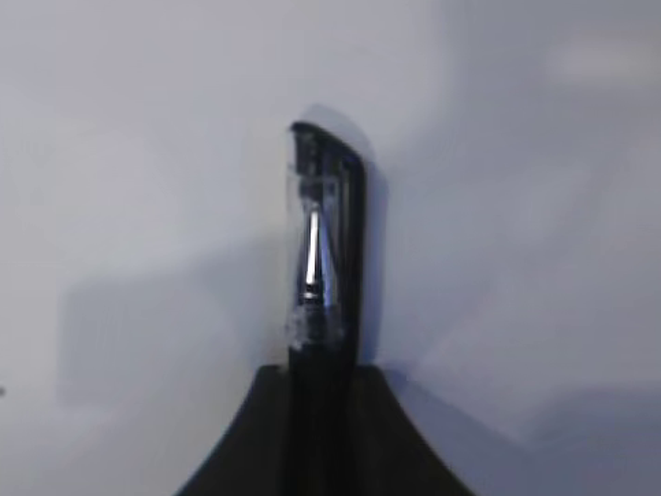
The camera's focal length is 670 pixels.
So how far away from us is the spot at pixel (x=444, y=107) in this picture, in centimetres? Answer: 12 centimetres.
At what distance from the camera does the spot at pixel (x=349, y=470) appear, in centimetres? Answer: 10 centimetres.
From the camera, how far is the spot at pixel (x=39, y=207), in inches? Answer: 5 inches.
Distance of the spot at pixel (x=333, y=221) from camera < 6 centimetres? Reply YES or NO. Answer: NO.
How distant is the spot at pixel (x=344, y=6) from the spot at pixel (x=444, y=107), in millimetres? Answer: 25 millimetres.
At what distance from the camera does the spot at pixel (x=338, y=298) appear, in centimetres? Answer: 11 centimetres.
